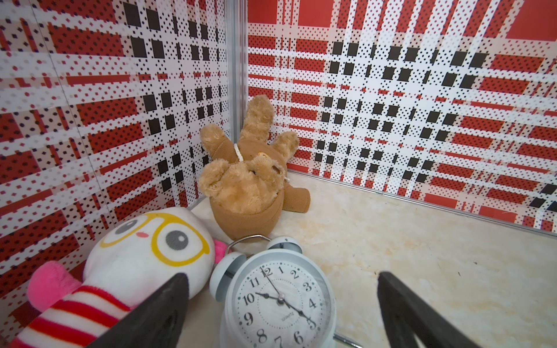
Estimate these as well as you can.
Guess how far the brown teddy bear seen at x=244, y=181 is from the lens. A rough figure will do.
Around 26 centimetres.
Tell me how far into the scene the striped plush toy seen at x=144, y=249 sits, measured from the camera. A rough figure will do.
Maybe 18 centimetres.
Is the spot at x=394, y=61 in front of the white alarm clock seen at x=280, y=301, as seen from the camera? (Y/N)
N
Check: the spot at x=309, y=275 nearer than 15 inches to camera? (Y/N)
Y
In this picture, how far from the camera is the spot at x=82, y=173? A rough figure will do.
That's 24 centimetres.
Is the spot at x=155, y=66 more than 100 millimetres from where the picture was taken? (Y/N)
Y
